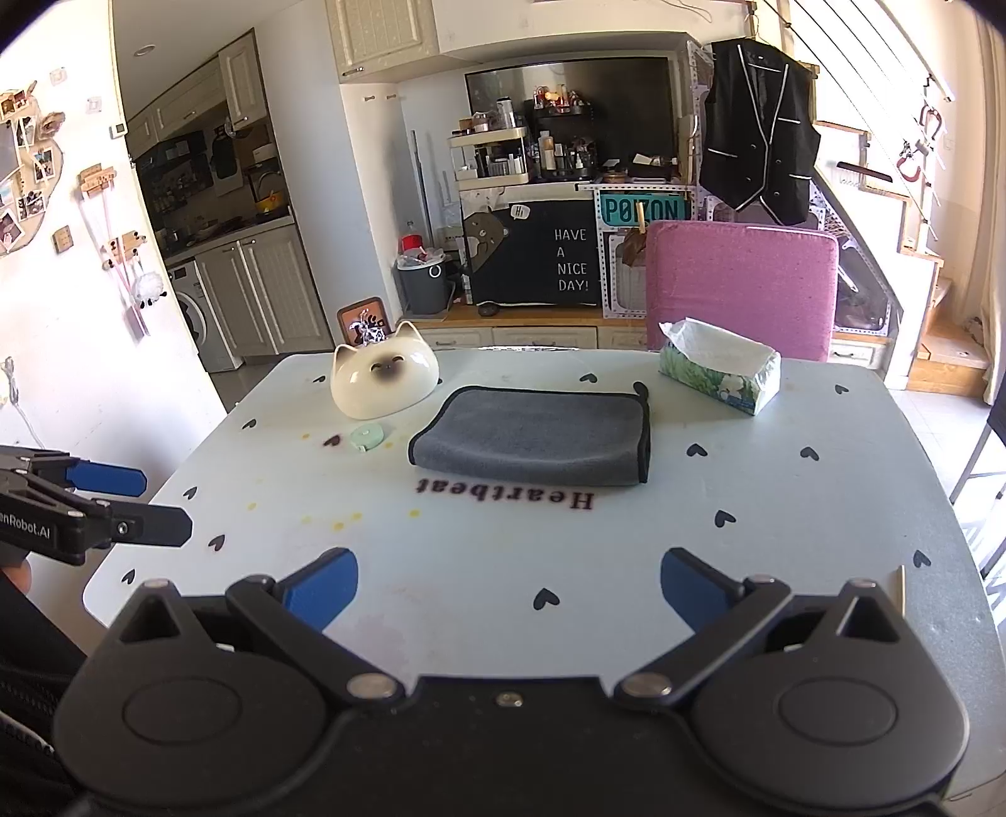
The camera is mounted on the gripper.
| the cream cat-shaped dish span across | 4 inches |
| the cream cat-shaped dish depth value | 27 inches |
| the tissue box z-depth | 23 inches |
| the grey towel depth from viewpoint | 24 inches |
